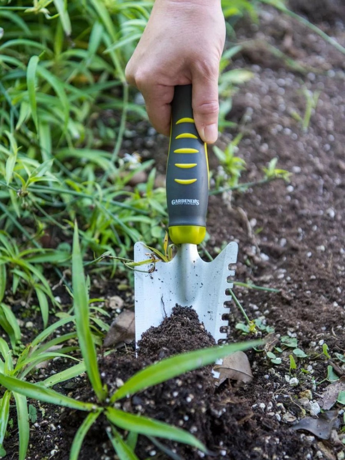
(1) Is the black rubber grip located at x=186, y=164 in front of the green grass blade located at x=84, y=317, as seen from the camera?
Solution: Nope.
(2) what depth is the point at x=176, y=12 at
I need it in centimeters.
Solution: About 66.1 cm from the camera.
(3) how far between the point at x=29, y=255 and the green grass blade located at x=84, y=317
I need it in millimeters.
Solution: Estimated: 217 mm.
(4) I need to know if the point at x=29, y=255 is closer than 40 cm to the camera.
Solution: Nope.
